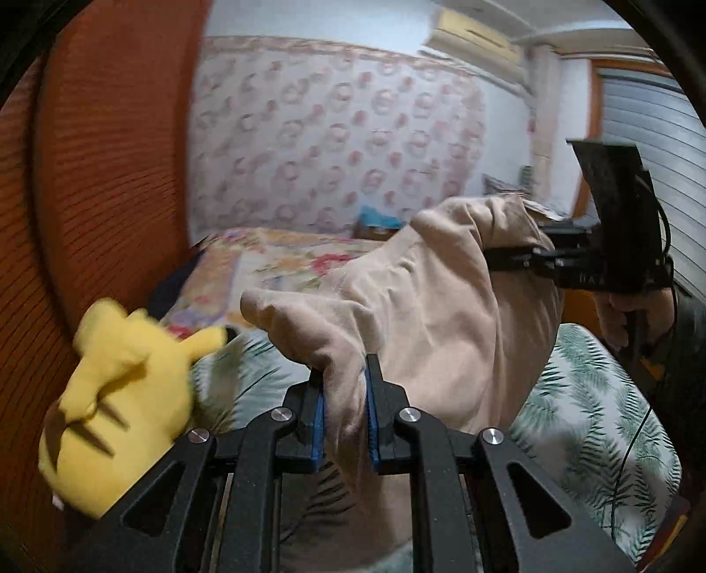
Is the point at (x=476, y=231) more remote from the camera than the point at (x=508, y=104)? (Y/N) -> N
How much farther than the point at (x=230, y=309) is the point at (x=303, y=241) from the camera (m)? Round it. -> 0.6 meters
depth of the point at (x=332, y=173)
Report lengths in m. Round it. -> 1.8 meters
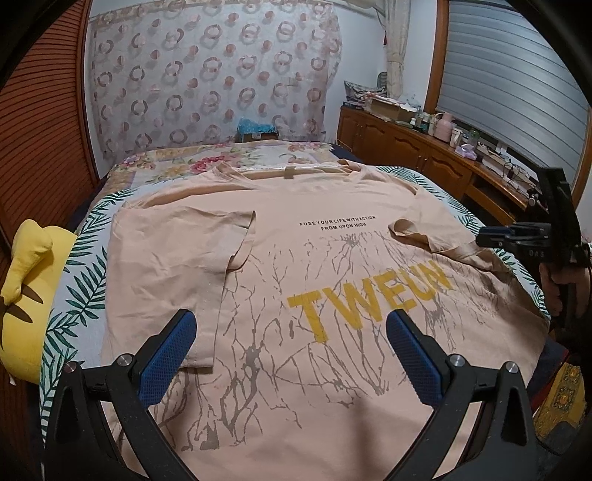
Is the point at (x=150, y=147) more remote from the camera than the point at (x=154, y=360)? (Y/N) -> Y
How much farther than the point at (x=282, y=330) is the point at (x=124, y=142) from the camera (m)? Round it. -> 1.2 meters
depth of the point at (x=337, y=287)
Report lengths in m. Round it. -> 0.2 meters
